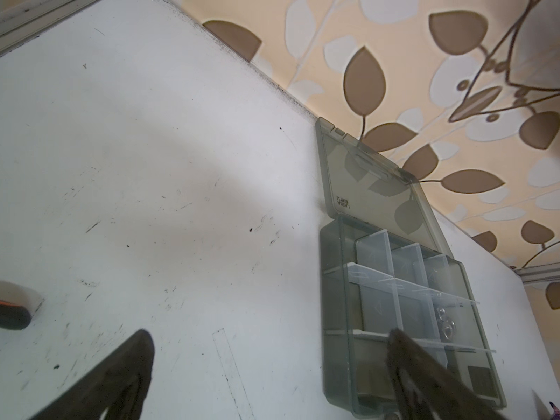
The orange-and-black handle at (2, 314) sits on which side of the fingers, left or right? left
I need the approach-axis distance from the fingertips to the orange-and-black handle at (2, 314). (Unit: inches) Just the number. 1.7
